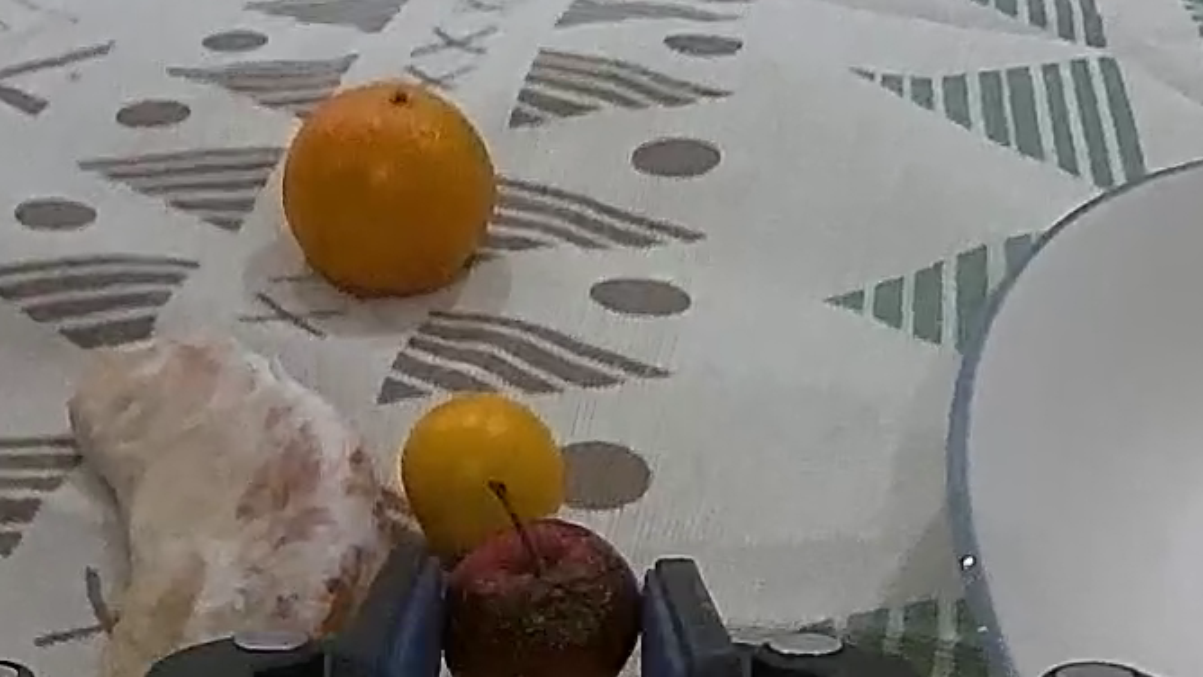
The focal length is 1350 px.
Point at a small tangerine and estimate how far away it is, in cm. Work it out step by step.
Position in the image: (481, 470)
Edges: (406, 500), (551, 433)
Size in pixels = √((551 − 406)² + (500 − 433)²) = 160 px
True size ≈ 2.4 cm
Distance = focal length × true size ÷ size in pixels = 1350 × 2.4 ÷ 160 = 20.2 cm
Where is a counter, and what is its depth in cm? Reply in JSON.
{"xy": [694, 11], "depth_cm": 35.2}
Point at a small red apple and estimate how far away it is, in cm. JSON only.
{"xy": [541, 614], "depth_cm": 12.8}
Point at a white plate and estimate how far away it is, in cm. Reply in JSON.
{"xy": [1198, 335], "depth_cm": 21.1}
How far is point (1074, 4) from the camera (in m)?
0.37
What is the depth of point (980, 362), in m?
0.18
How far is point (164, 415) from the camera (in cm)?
21.4
